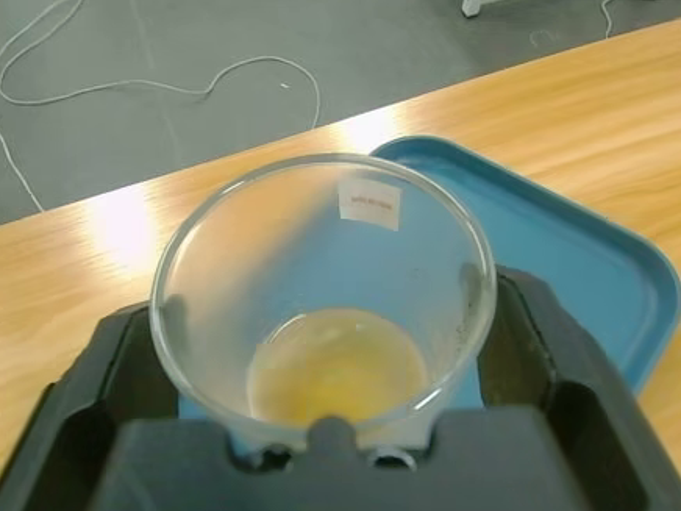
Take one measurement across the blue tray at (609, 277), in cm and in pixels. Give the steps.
Real span: about 14.5 cm
Opposite edges: (449, 142), (669, 340)
Apparent span = sqrt((669 - 449)^2 + (340 - 142)^2) = 296 px
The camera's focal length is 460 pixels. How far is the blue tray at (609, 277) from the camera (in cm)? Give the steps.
Distance from the camera = focal length * real span / apparent span = 460 * 14.5 / 296 = 22.5 cm
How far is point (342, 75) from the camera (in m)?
1.34
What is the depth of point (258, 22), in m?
1.48
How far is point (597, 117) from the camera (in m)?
0.28
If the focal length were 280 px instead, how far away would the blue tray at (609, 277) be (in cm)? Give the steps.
Distance from the camera = focal length * real span / apparent span = 280 * 14.5 / 296 = 13.7 cm
